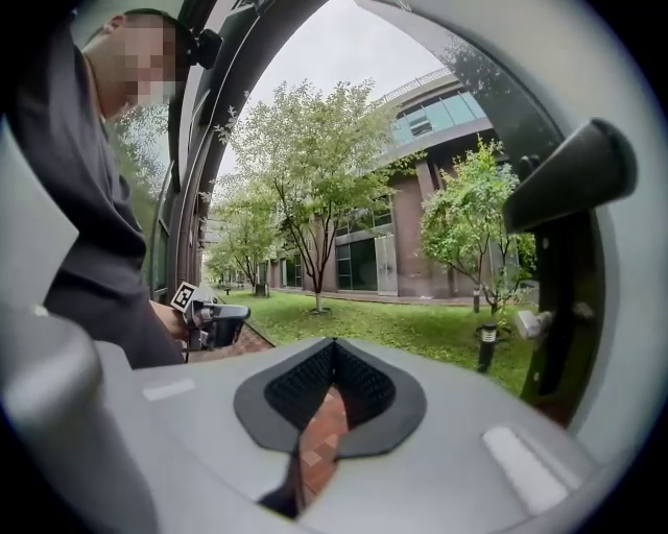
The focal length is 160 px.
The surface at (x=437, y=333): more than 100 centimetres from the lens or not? Yes.
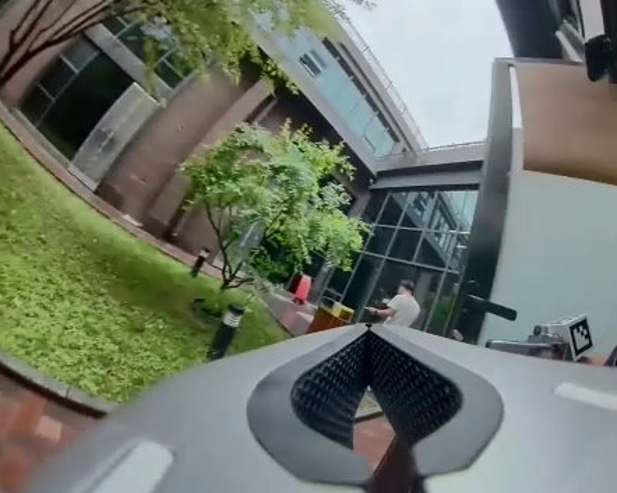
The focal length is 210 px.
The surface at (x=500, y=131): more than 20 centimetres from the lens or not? Yes.
